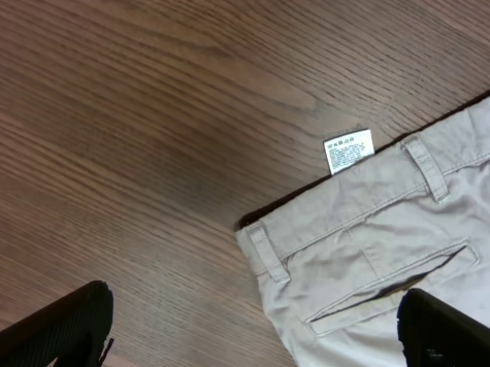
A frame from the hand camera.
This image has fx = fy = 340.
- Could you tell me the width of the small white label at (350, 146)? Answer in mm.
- 23 mm.
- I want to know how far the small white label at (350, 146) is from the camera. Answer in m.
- 0.259 m.
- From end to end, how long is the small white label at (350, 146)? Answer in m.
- 0.036 m.
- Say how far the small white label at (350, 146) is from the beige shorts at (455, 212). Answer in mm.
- 103 mm.
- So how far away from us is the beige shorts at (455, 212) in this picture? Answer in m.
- 0.269 m.
